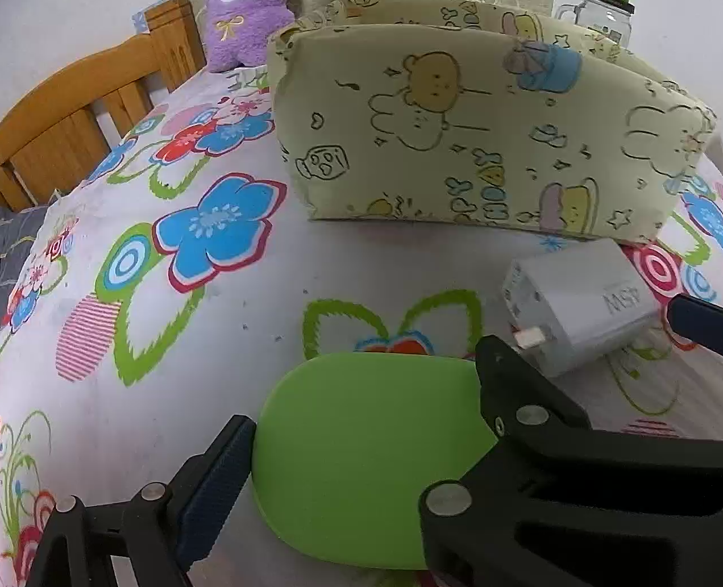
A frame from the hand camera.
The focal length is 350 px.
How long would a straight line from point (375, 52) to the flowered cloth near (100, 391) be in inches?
7.4 inches
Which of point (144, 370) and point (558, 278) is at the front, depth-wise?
point (558, 278)
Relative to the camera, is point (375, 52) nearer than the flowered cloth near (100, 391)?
yep
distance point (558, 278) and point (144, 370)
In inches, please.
7.2 inches
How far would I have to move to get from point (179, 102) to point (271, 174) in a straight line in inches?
10.8 inches
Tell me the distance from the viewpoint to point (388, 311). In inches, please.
5.7 inches
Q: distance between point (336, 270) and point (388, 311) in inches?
1.3 inches
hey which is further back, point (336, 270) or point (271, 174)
point (271, 174)
